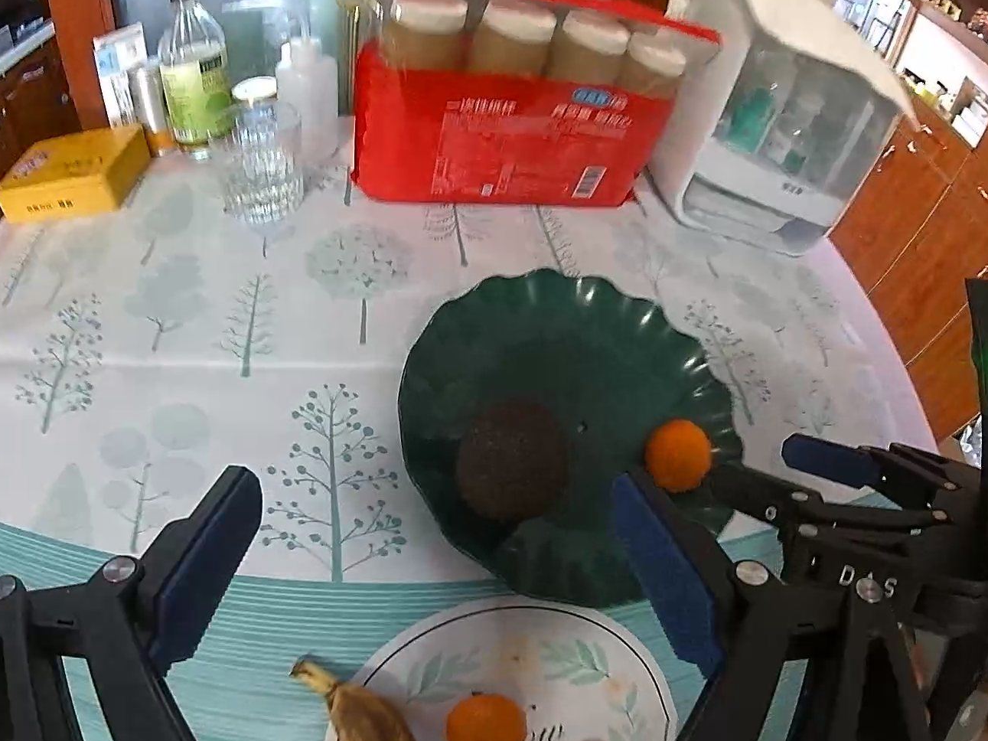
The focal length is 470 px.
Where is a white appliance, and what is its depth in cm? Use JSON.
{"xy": [777, 109], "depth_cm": 33.5}
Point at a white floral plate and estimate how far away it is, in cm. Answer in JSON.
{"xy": [510, 652], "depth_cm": 21.8}
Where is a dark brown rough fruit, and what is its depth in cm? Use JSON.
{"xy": [511, 459], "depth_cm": 22.9}
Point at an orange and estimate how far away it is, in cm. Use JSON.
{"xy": [679, 453], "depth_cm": 26.0}
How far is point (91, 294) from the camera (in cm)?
32.8
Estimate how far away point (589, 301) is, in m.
0.347
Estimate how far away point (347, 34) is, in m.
0.462
